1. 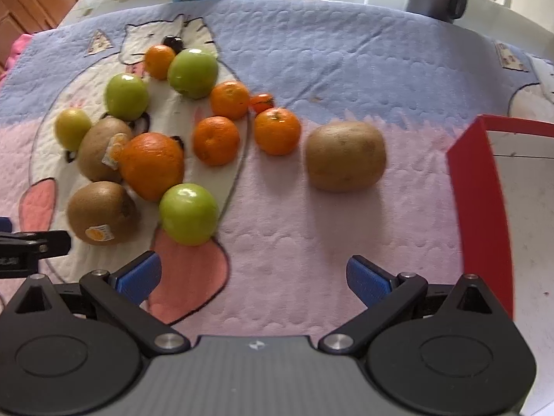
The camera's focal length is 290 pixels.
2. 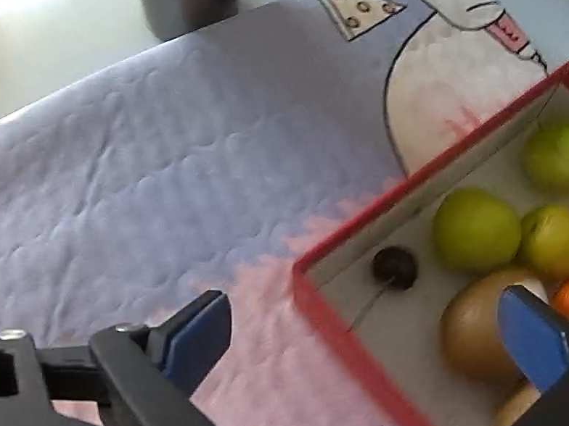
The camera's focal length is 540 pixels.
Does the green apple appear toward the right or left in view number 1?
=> Left
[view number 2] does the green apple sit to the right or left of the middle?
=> Right
